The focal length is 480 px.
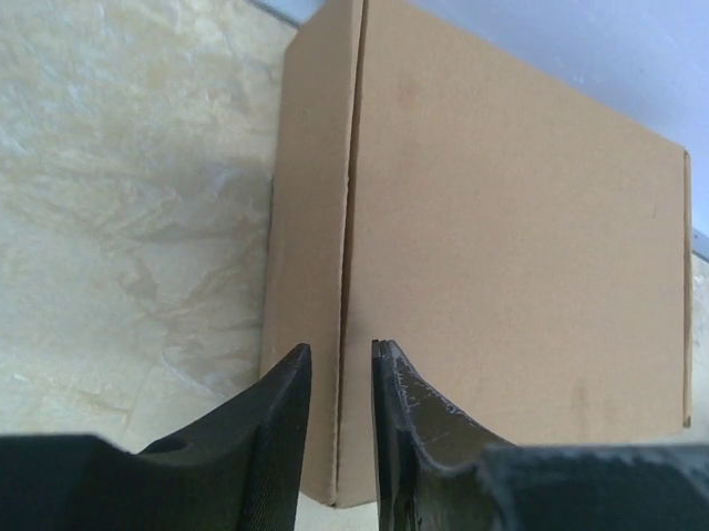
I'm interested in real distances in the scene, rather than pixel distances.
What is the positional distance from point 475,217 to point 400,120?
51 millimetres

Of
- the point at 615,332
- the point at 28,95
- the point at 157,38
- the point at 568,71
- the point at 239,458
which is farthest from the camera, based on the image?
the point at 568,71

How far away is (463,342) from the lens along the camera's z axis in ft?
0.62

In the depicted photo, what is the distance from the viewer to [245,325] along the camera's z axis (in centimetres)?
20.5

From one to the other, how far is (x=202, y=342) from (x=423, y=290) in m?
0.09

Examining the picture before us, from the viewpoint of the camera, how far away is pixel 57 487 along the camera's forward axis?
3.3 cm

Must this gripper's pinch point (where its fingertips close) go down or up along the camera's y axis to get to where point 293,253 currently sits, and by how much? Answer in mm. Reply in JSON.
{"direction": "up", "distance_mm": 30}

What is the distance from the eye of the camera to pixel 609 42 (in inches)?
9.66

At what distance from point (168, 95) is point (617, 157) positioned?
22.5cm

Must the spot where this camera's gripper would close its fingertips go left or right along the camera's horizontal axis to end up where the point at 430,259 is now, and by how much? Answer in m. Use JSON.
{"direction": "right", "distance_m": 0.031}

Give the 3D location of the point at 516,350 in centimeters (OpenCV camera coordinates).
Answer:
(7.1, 3.7, 20.4)

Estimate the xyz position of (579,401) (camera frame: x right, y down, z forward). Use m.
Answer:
(0.110, 0.066, 0.226)

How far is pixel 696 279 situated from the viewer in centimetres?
44.1

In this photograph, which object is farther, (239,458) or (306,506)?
(306,506)

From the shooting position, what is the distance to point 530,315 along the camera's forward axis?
0.21 meters

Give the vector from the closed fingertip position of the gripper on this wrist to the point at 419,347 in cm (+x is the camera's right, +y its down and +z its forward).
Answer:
(2.6, 0.5, 2.8)

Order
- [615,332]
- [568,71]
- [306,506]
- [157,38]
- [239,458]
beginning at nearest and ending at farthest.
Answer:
[239,458], [157,38], [306,506], [615,332], [568,71]

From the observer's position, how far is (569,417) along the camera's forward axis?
222 mm

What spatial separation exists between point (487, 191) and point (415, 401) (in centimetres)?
12.6

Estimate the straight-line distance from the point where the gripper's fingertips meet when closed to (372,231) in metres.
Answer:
0.04

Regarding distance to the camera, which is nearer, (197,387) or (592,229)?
(197,387)

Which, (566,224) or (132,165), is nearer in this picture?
(132,165)

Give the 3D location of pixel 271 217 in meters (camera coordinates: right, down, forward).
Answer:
(-0.036, -0.021, 0.210)

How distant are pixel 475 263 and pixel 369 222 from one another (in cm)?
5.4

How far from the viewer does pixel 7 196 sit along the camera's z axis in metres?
0.16

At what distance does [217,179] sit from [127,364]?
81 mm

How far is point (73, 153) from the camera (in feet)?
0.57
